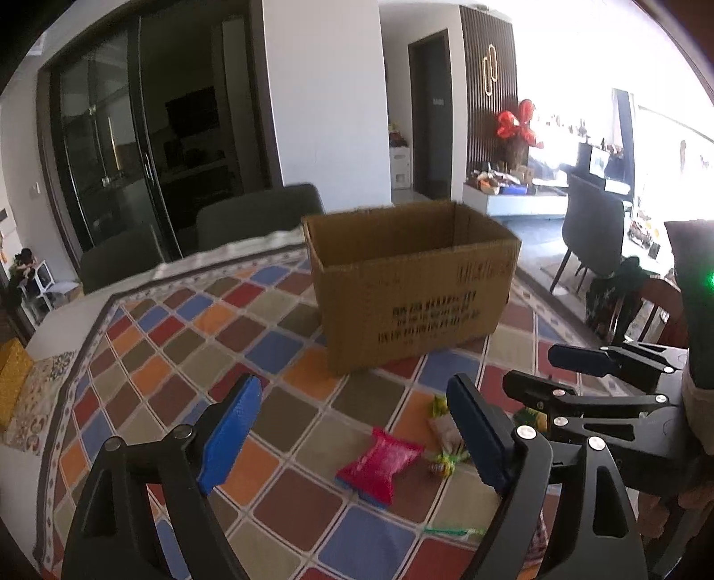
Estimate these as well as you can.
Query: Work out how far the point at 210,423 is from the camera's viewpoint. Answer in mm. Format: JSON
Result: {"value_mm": 75}
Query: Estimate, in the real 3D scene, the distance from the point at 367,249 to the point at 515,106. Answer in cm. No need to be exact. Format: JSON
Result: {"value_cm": 289}
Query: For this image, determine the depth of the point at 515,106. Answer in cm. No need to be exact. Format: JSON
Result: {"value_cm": 185}
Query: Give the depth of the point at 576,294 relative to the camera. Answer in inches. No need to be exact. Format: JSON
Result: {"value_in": 59}
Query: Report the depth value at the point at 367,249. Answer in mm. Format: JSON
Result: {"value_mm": 382}
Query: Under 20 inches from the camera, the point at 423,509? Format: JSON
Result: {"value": true}
